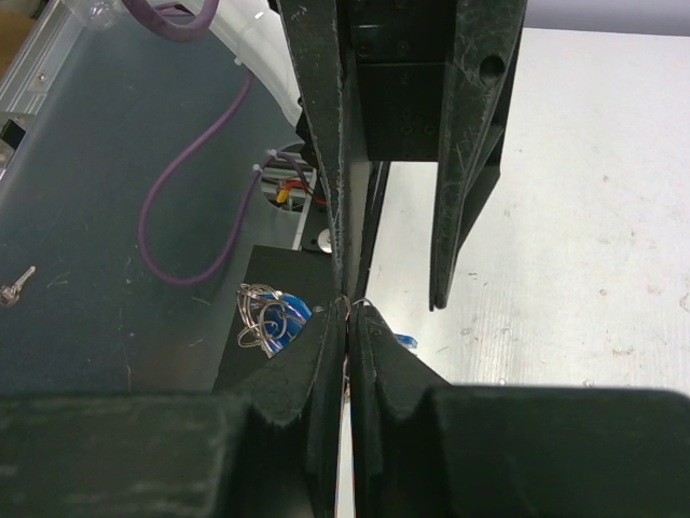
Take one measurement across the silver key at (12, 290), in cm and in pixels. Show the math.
Physical size ≈ 5.4 cm
Opposite edges: (0, 303), (35, 268)
Size in pixels = √((35 - 0)² + (303 - 268)²) = 49 px
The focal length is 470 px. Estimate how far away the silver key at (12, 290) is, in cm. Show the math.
Depth = focal length · physical size / size in pixels = 470 · 5.4 / 49 = 51.8 cm
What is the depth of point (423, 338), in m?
0.47
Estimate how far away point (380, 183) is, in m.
0.55
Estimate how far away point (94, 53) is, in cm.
68.5
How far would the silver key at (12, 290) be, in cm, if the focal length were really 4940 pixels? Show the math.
Depth = focal length · physical size / size in pixels = 4940 · 5.4 / 49 = 544.4 cm
